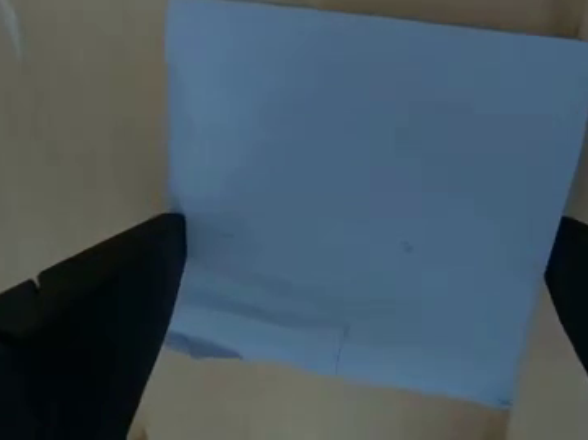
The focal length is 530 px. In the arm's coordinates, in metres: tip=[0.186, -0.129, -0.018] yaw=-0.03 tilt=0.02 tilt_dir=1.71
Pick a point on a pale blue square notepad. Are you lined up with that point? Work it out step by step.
Pale blue square notepad: at (377, 132)
Spot straight below the gripper: (370, 243)
Gap right in the picture ≈ 0.000 m
Gap up in the picture ≈ 0.027 m
Picture right, in the arm's axes = (cos(yaw), sin(yaw)) = (cos(-0.03), sin(-0.03)) = (1.000, -0.030)
Picture up, in the arm's axes = (-sin(yaw), cos(yaw)) = (0.030, 1.000)
Move = gap right × picture right + gap up × picture up = 0.000 × (1.000, -0.030) + 0.027 × (0.030, 1.000) = (0.001, 0.027) m
Goal = tip + move = (0.186, -0.129) + (0.001, 0.027) = (0.187, -0.102) m
Distance to move = √(0.001² + 0.027²) = 0.027 m
Lined up (within 0.02 m)? 0.027 ≥ 0.02, so no
